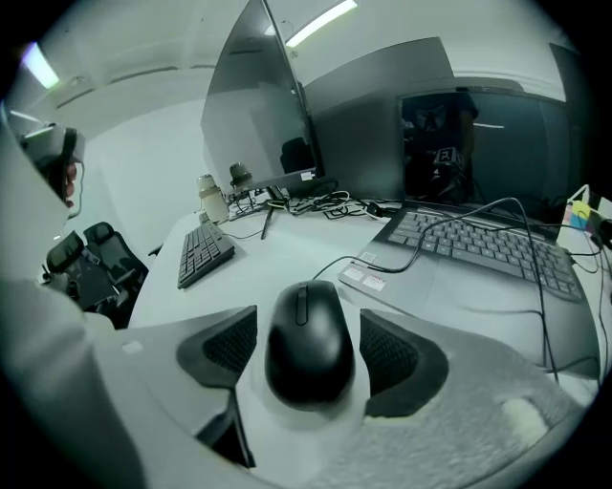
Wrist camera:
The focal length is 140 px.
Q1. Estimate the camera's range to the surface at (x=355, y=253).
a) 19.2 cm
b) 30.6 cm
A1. a) 19.2 cm

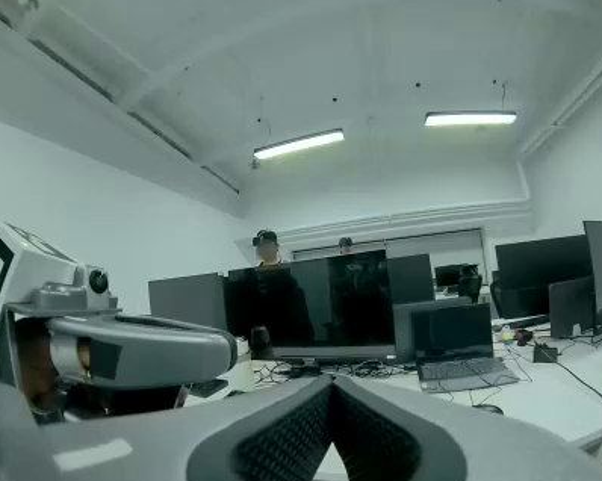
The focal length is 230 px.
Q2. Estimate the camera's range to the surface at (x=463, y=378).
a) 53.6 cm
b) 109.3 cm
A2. a) 53.6 cm

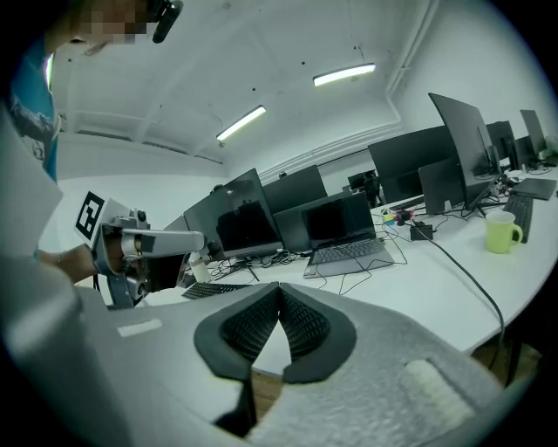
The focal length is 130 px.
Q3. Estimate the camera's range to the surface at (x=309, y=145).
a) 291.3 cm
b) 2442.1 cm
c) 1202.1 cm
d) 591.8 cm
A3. a) 291.3 cm

